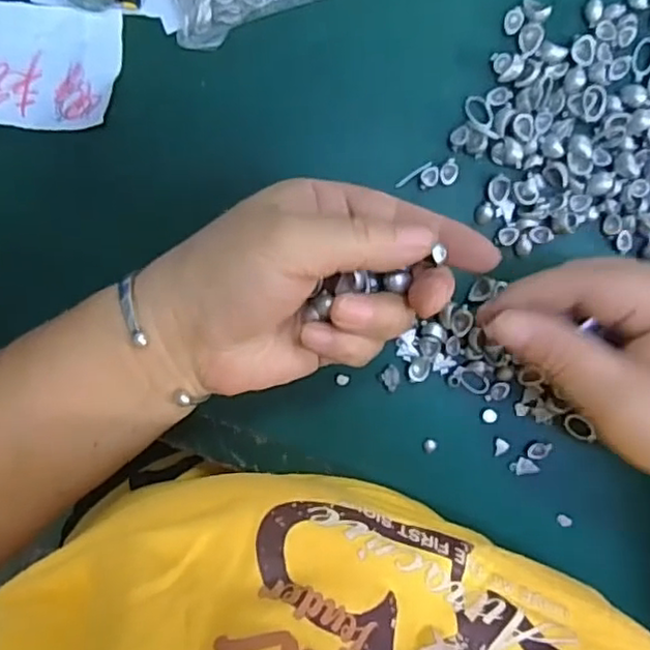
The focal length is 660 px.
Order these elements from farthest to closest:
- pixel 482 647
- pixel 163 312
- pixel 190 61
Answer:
pixel 190 61, pixel 163 312, pixel 482 647

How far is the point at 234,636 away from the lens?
0.170 m

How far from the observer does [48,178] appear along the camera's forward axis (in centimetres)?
30.8

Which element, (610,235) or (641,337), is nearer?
(641,337)

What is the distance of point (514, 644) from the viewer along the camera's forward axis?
215 millimetres

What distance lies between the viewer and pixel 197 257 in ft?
0.759

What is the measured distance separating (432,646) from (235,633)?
6.8cm

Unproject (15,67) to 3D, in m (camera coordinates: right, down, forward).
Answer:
(-0.138, -0.114, 0.297)

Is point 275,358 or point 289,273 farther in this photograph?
point 275,358

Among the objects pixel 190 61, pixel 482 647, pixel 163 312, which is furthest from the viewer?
pixel 190 61

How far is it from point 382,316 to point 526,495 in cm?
13.9

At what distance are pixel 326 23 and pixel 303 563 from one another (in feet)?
0.752

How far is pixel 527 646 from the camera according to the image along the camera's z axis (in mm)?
216

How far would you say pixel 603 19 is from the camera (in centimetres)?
29.7

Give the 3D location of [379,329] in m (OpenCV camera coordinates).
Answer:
(0.020, 0.002, 0.244)

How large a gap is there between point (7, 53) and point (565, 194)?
0.841ft

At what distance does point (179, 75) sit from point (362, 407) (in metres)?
0.172

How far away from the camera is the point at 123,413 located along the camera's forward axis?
249 millimetres

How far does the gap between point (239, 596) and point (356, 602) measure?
39 mm

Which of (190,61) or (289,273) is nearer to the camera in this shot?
(289,273)

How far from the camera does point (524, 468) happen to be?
31.8cm

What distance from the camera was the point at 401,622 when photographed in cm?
20.4

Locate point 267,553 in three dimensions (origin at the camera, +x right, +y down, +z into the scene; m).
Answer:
(-0.018, 0.071, 0.199)
